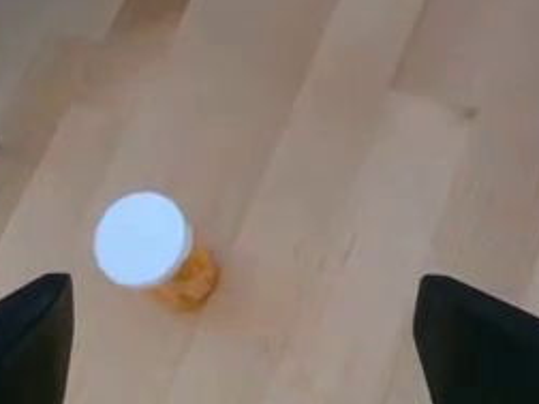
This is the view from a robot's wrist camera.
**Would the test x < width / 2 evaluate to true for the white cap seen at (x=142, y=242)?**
yes

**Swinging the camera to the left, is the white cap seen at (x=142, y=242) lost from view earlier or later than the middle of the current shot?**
later

